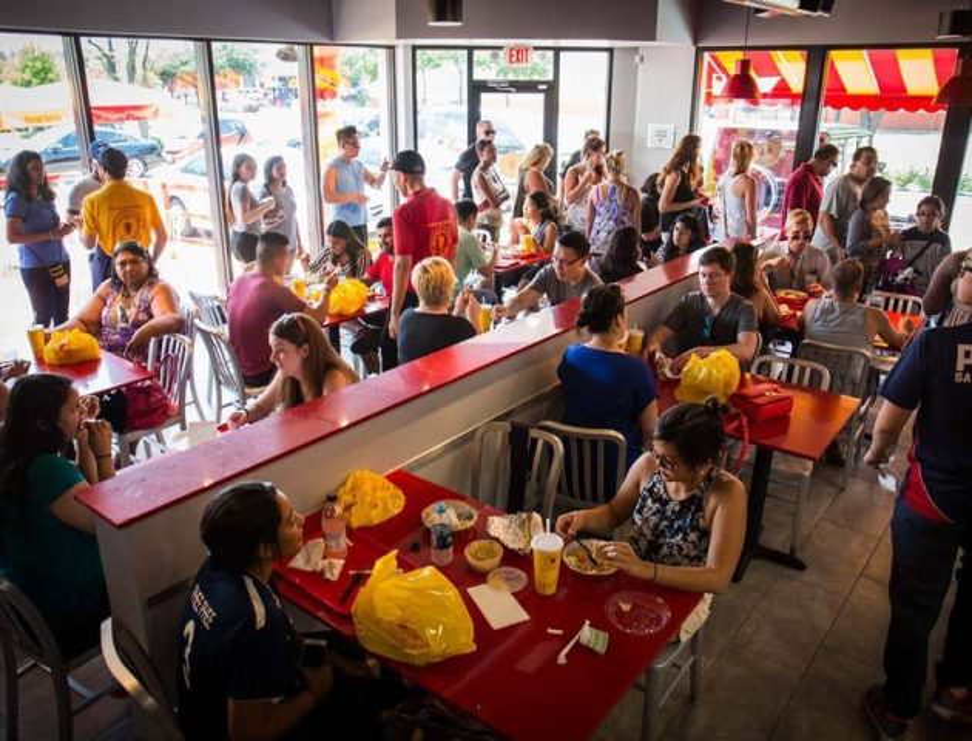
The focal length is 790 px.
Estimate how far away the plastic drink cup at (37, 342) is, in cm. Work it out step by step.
Edge pixels: (34, 325), (42, 364)
Physical size ≈ 21.0 cm
Size in the image = √((42 − 34)² + (364 − 325)²) = 40 px
Distance = focal length × physical size ÷ size in the image = 790 × 21.0 ÷ 40 = 414.8 cm
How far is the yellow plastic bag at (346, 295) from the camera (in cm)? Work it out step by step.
Edge pixels: (329, 297), (368, 297)
Physical size ≈ 26.3 cm
Size in the image = 368 − 329 = 39 px
Distance = focal length × physical size ÷ size in the image = 790 × 26.3 ÷ 39 = 532.7 cm
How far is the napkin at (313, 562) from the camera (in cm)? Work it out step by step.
Edge pixels: (290, 561), (339, 577)
Physical size ≈ 16.5 cm
Size in the image = √((339 − 290)² + (577 − 561)²) = 52 px
Distance = focal length × physical size ÷ size in the image = 790 × 16.5 ÷ 52 = 250.7 cm
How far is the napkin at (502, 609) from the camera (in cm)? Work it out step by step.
Edge pixels: (467, 589), (530, 618)
Physical size ≈ 20.3 cm
Size in the image = √((530 − 467)² + (618 − 589)²) = 69 px
Distance = focal length × physical size ÷ size in the image = 790 × 20.3 ÷ 69 = 232.4 cm
